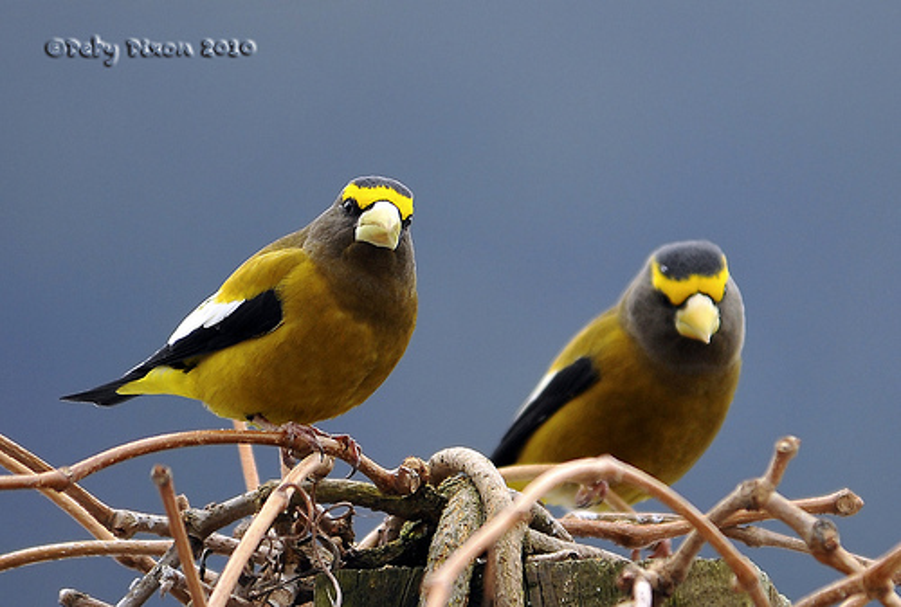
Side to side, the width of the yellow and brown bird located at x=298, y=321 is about 7 cm.
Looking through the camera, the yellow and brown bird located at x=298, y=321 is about 57 cm away.
